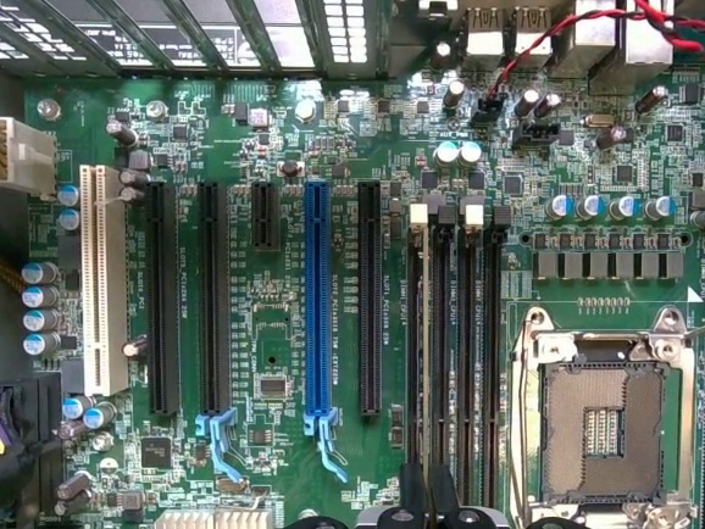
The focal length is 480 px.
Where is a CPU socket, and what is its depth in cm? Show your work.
Location: (605, 421)
Edges: (510, 421), (693, 420)
Apparent size = √((693 - 510)² + (421 - 420)²) = 183 px
Physical size ≈ 7.8 cm
Distance = focal length × physical size / apparent size = 480 × 7.8 / 183 = 20.5 cm
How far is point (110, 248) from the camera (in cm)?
18.0
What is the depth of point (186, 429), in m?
0.195
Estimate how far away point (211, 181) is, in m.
0.191
